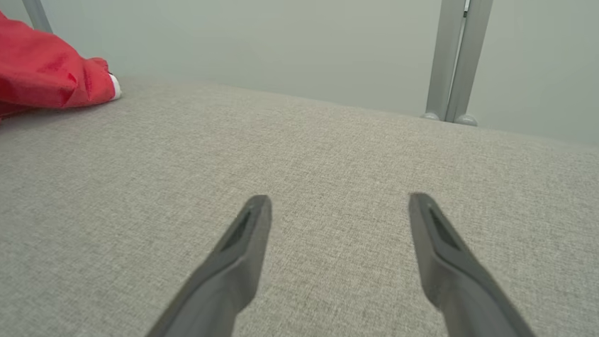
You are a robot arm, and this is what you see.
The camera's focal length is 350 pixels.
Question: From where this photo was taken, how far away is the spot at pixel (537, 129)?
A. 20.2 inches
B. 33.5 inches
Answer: A

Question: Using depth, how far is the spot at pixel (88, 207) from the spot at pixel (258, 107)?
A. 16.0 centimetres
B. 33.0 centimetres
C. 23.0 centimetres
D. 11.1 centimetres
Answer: A

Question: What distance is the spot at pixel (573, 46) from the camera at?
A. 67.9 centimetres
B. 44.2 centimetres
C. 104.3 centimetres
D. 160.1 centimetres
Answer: B

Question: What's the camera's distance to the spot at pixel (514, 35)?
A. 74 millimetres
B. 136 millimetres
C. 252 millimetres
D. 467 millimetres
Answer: D

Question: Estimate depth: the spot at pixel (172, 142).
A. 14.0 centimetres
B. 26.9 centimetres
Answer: B

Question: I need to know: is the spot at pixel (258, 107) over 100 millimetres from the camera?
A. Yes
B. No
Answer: A

